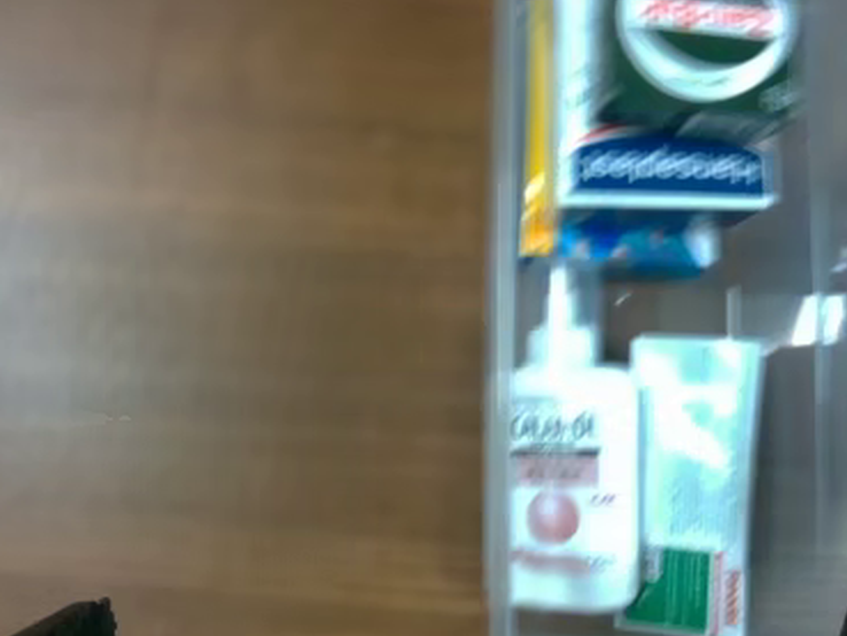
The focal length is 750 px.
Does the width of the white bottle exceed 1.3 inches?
Yes
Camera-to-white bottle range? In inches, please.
11.5 inches
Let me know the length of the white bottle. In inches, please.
5.4 inches
